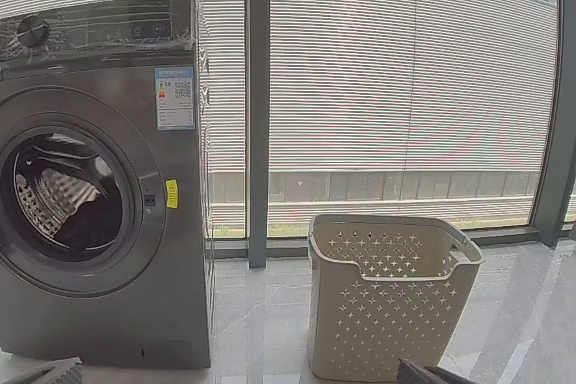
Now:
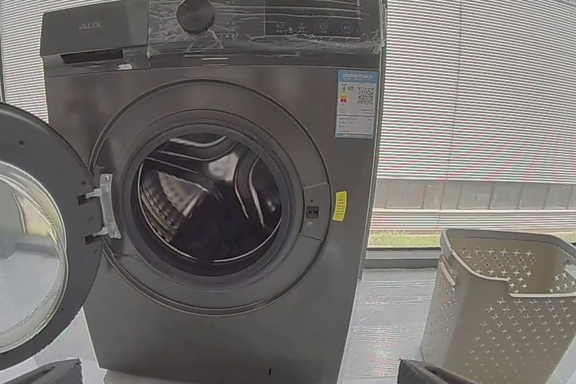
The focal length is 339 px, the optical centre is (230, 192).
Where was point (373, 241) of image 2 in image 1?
[274, 231]
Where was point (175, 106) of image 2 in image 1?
[25, 111]
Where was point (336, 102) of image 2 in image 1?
[155, 98]
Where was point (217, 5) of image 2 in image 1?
[49, 20]
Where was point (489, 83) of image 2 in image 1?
[390, 71]
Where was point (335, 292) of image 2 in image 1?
[185, 275]
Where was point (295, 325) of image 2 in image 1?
[155, 307]
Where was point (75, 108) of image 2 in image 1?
out of view
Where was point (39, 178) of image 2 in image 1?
out of view
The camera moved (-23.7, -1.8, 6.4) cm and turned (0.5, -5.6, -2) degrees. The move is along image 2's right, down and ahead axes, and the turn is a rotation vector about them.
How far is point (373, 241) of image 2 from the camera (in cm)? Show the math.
In image 1: (274, 231)
Lens distortion: too large to triangulate
Estimated depth ≈ 131.1 cm
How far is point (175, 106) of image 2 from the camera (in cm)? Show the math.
In image 1: (25, 111)
Lens distortion: too large to triangulate
Estimated depth ≈ 55.3 cm
